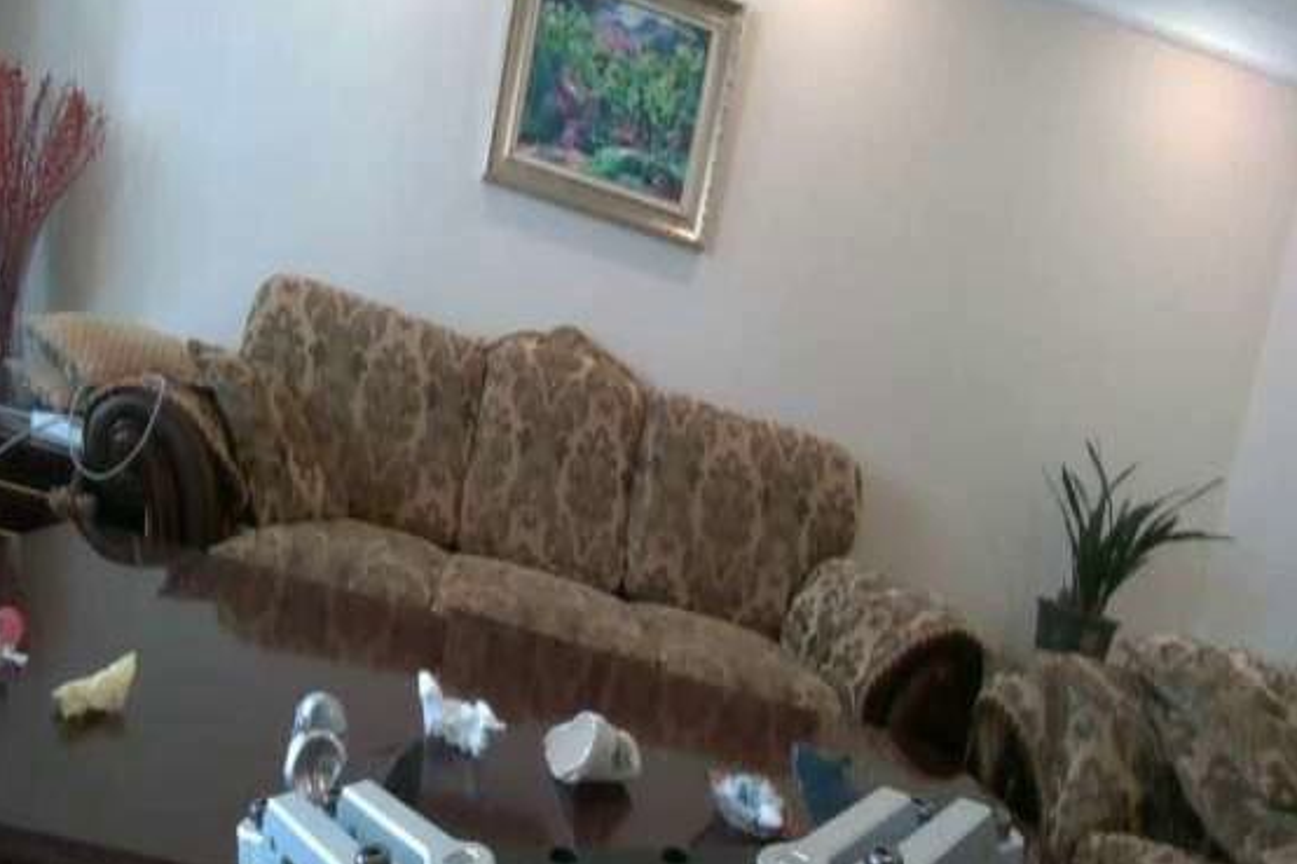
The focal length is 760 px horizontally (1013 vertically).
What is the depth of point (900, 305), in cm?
281.2
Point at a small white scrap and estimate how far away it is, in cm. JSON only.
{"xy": [99, 691], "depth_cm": 78.6}
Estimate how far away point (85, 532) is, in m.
1.323
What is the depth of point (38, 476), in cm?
185.1
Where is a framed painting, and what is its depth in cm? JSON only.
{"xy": [619, 59], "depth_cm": 266.5}
